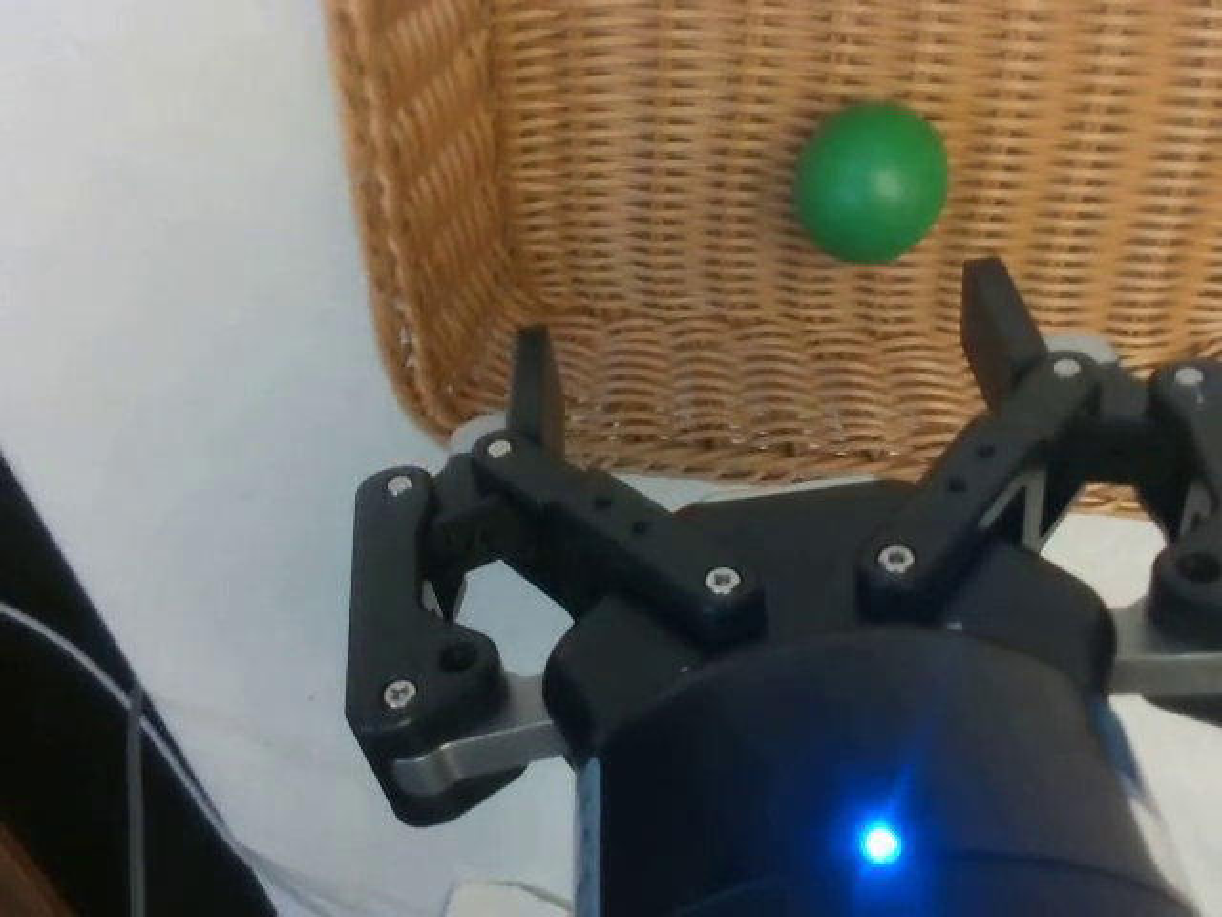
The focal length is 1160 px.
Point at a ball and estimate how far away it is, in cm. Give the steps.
Pixel: (871, 180)
Edges: (818, 129), (924, 236)
Apparent span = sqrt((924 - 818)^2 + (236 - 129)^2) = 151 px
True span ≈ 4.3 cm
Depth = focal length * true span / apparent span = 1160 * 4.3 / 151 = 33.0 cm
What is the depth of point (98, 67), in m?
0.382
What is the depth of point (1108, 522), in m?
0.441
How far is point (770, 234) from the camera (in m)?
0.376
